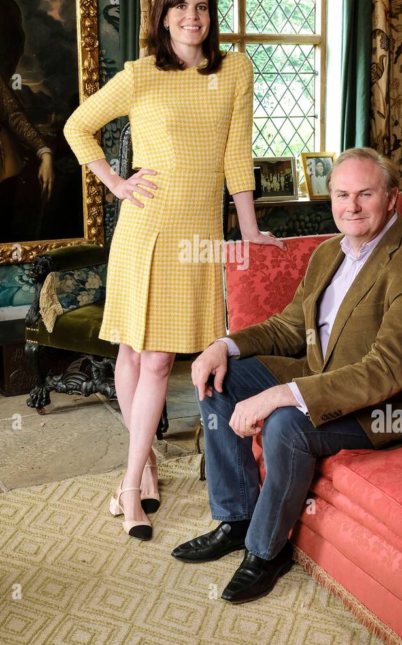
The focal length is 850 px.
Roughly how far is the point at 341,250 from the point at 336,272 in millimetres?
64

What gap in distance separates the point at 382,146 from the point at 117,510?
315 centimetres

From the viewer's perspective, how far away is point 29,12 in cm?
420

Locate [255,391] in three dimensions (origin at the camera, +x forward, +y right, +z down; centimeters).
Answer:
(247, 16, 20)

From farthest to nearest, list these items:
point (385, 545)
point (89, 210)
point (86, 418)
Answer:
point (89, 210) > point (86, 418) > point (385, 545)

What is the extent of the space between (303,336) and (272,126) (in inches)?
112

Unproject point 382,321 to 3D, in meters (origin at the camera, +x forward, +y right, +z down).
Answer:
(2.20, 0.47, 0.00)

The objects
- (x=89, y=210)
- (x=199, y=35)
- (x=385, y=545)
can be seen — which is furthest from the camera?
(x=89, y=210)

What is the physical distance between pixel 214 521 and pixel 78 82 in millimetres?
2570

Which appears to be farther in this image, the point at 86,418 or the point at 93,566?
the point at 86,418

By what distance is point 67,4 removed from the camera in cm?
428

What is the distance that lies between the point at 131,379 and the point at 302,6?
10.5ft

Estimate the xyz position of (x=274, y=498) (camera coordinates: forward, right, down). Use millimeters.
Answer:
(2232, 192, 459)

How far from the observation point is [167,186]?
8.36ft

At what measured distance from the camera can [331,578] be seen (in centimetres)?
227

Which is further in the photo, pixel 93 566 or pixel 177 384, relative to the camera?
pixel 177 384

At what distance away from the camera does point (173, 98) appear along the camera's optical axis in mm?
2504

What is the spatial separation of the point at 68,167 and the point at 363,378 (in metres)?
2.74

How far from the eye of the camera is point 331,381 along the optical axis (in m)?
2.15

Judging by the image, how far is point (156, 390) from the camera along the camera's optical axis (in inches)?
106

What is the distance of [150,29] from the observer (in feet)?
8.34

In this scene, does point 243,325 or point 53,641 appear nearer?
point 53,641

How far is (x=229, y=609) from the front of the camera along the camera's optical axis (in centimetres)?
229
